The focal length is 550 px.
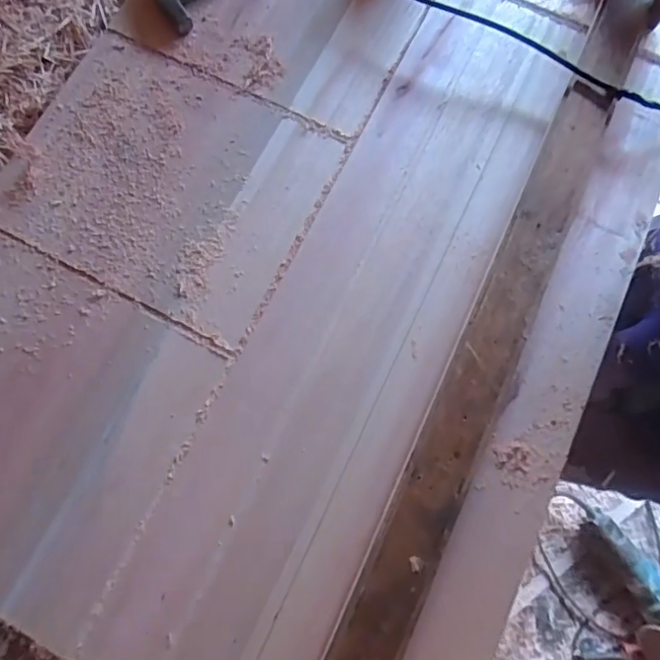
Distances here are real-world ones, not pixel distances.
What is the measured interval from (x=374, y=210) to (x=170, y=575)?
1.220 feet

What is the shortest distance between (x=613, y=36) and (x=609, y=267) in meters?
0.254

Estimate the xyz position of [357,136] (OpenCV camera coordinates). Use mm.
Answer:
(27, -200, 552)

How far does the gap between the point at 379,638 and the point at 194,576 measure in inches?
6.11

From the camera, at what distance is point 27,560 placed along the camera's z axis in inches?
18.47

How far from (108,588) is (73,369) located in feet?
0.603

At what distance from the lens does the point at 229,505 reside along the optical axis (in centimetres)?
49.3

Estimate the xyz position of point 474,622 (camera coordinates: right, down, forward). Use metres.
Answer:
(0.114, 0.232, 0.491)

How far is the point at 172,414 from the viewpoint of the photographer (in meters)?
0.498

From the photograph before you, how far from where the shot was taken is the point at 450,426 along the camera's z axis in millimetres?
492

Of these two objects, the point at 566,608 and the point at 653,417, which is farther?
the point at 566,608

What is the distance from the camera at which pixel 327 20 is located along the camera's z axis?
0.575 m

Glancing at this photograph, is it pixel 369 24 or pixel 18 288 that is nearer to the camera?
pixel 18 288

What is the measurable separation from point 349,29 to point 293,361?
0.370 metres

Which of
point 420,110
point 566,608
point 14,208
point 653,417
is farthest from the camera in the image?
point 566,608

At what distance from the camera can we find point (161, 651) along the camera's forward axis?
18.56 inches

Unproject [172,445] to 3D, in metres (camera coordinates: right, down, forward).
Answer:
(-0.140, 0.099, 0.494)

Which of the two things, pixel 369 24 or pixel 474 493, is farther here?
pixel 369 24

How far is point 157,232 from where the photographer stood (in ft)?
1.704

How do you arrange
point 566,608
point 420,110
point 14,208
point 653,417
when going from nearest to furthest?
point 653,417 → point 14,208 → point 420,110 → point 566,608

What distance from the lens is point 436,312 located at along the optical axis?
0.532m

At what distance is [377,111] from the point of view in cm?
55.9

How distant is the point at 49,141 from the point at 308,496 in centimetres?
42.7
